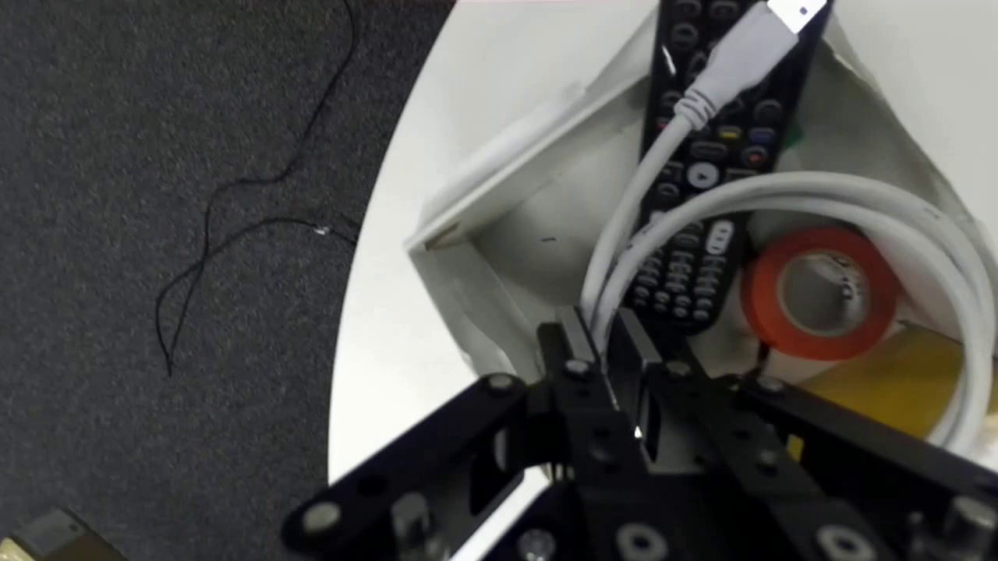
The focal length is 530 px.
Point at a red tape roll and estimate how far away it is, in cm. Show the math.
Pixel: (836, 242)
Edge pixels: (820, 228), (820, 359)
Apparent size = 359 − 228 = 131 px
Physical size ≈ 6.5 cm
Distance = focal length × physical size ÷ apparent size = 530 × 6.5 ÷ 131 = 26.3 cm
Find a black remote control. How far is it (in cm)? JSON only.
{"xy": [729, 150], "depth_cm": 19.9}
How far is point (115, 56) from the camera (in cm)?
127.4
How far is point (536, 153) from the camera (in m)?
0.218
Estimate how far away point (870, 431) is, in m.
0.105
